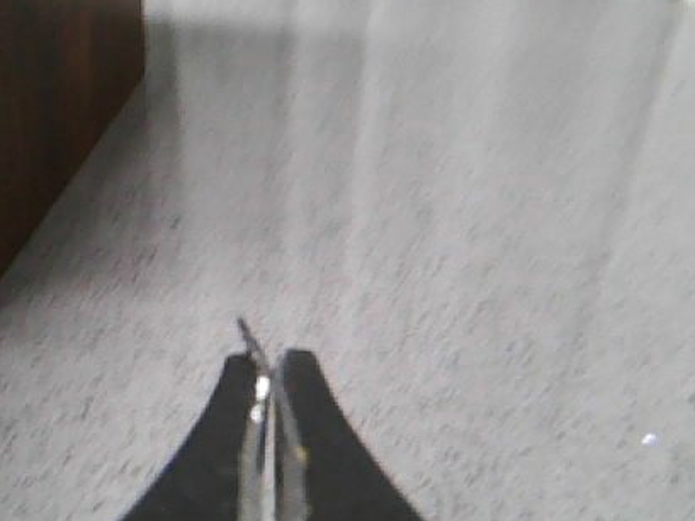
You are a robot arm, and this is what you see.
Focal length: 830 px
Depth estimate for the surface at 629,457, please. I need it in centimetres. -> 30.6 centimetres
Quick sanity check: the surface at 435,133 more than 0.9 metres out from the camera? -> no
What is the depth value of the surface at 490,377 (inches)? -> 13.0 inches
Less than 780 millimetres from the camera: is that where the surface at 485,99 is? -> yes
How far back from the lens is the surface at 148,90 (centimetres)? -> 51.4 centimetres
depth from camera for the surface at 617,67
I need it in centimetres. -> 58.8 centimetres
